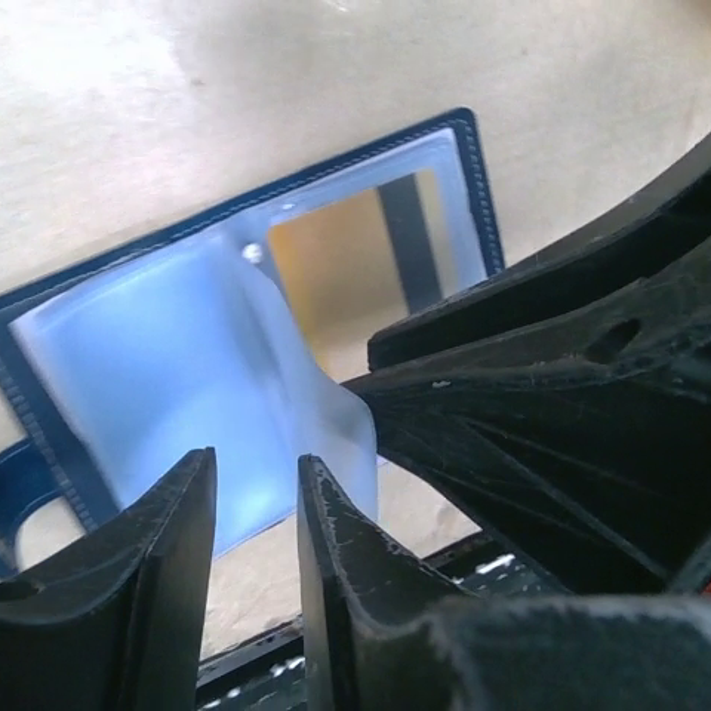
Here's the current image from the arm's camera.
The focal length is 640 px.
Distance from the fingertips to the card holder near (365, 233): 8.3 centimetres.
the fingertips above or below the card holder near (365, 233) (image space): Below.
